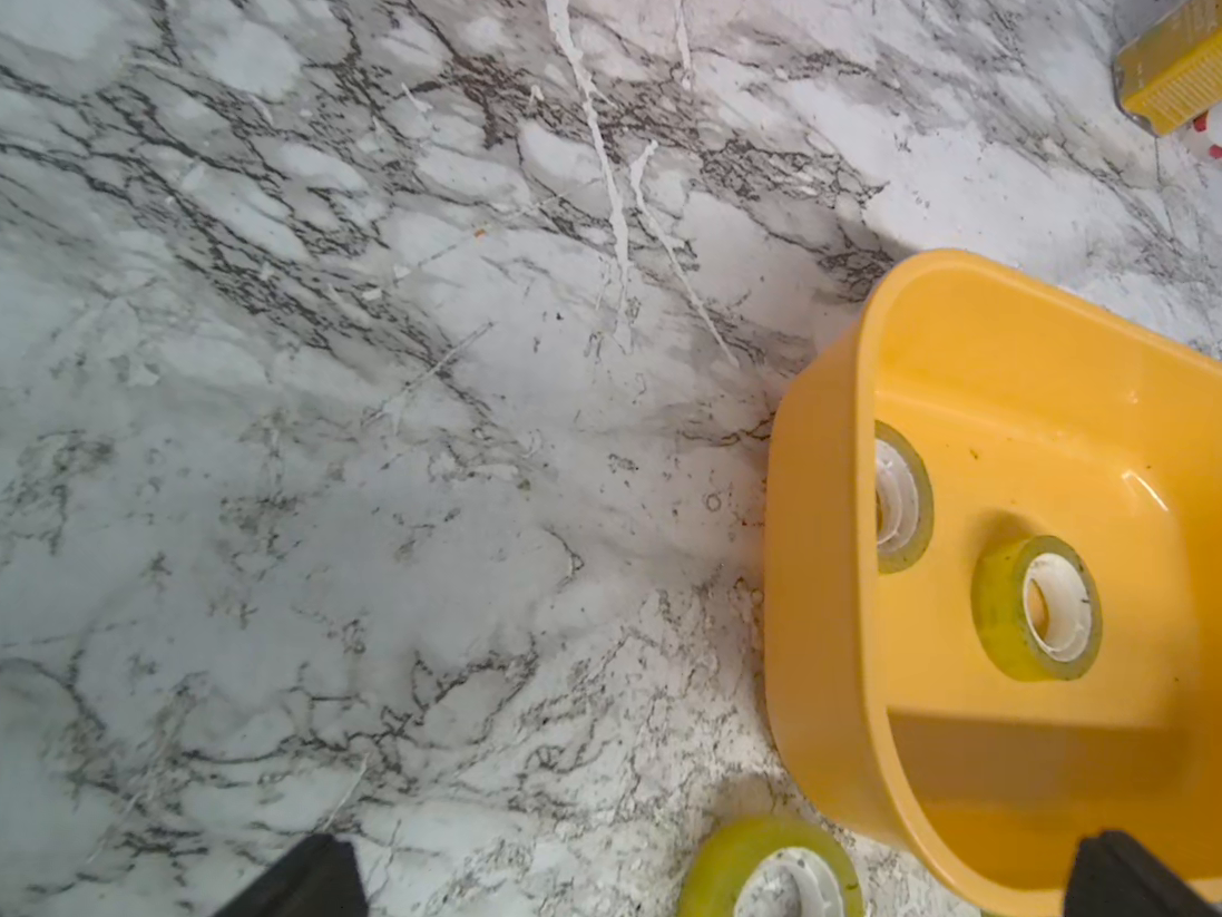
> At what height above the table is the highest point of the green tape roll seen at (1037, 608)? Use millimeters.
22 mm
